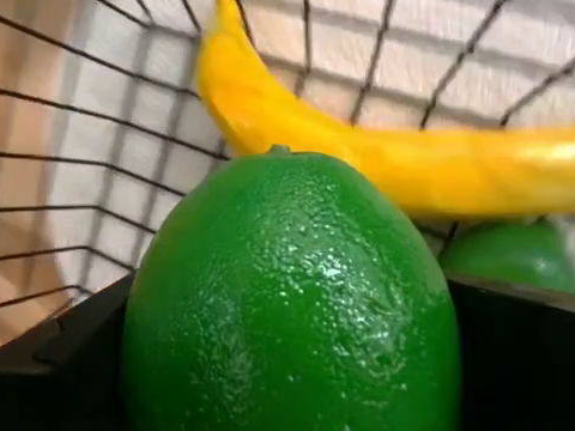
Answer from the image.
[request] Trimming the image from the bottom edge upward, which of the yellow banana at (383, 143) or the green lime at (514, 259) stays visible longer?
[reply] The yellow banana
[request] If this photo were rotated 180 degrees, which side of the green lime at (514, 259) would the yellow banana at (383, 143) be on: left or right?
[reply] Right
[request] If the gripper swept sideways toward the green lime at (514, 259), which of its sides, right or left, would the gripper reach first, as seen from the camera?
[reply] Left
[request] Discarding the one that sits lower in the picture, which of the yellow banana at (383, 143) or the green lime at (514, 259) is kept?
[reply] The yellow banana
